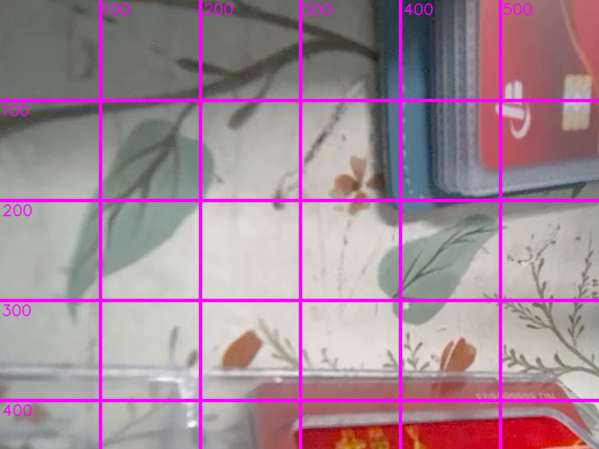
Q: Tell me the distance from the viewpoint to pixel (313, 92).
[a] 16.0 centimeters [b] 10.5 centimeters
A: [b] 10.5 centimeters
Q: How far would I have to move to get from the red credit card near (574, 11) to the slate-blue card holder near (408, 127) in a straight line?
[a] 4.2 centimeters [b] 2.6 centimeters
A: [a] 4.2 centimeters
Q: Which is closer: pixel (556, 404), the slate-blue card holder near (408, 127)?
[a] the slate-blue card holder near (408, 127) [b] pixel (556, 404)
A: [a] the slate-blue card holder near (408, 127)
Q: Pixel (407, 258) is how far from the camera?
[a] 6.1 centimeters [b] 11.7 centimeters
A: [b] 11.7 centimeters
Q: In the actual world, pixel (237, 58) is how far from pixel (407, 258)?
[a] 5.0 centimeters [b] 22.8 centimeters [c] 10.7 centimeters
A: [a] 5.0 centimeters
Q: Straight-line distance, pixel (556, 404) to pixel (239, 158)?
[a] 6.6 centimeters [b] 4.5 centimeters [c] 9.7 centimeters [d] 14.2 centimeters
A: [c] 9.7 centimeters
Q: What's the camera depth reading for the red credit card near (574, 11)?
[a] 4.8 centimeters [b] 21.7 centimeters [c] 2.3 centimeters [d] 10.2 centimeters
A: [d] 10.2 centimeters
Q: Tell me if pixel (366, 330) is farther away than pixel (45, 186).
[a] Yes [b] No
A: [a] Yes
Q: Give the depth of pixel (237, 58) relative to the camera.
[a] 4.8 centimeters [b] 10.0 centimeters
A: [b] 10.0 centimeters
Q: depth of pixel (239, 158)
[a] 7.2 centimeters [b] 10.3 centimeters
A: [b] 10.3 centimeters
